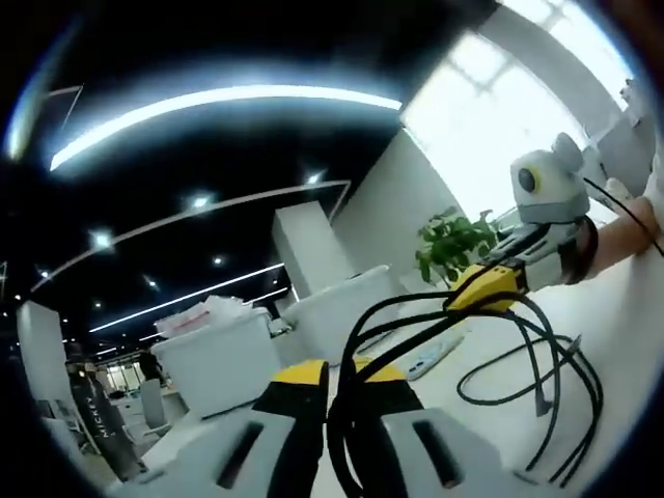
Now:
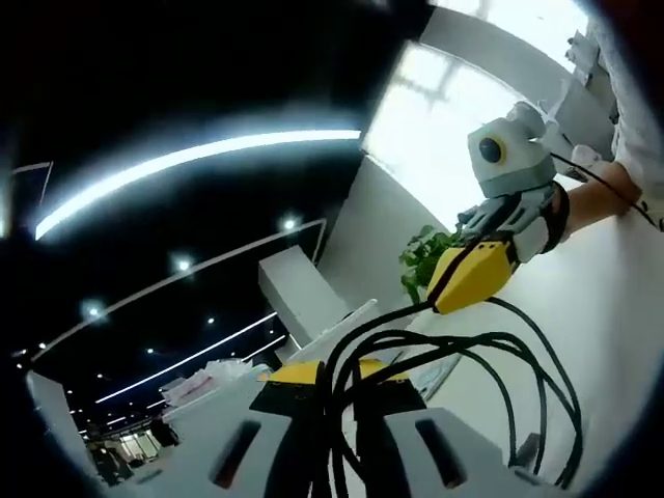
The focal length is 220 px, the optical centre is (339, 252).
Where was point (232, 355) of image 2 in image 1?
[231, 299]
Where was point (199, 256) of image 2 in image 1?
[215, 197]
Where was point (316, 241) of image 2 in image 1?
[337, 200]
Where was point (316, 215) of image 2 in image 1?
[341, 175]
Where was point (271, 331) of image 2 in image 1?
[275, 281]
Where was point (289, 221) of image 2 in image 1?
[312, 176]
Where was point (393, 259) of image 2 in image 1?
[411, 232]
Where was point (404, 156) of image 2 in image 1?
[440, 136]
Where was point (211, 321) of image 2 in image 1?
[217, 261]
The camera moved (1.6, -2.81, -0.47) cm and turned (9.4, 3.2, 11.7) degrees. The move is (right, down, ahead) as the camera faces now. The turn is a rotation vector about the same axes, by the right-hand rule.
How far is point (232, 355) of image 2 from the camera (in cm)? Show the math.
In image 1: (231, 299)
Lens distortion: too large to triangulate
Depth ≈ 491.8 cm
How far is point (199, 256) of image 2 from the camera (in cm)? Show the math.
In image 1: (215, 197)
Lens distortion: too large to triangulate
Depth ≈ 257.6 cm
